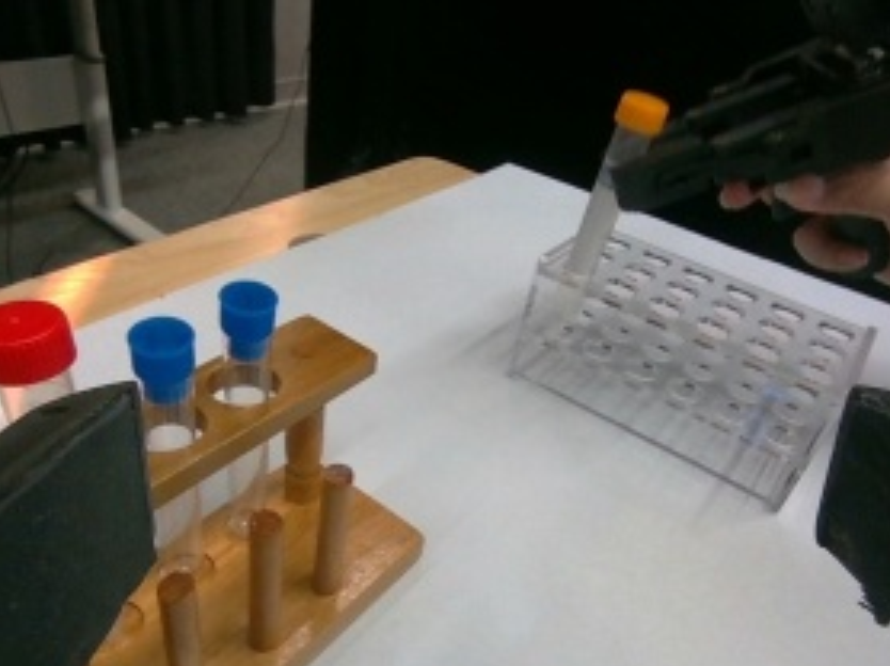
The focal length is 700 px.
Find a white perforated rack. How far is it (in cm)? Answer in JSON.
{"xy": [705, 360], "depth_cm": 32.3}
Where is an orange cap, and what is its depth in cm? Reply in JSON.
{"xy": [641, 110], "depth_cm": 30.3}
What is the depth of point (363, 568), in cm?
25.8
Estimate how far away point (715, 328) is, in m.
0.334
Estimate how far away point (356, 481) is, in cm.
31.3
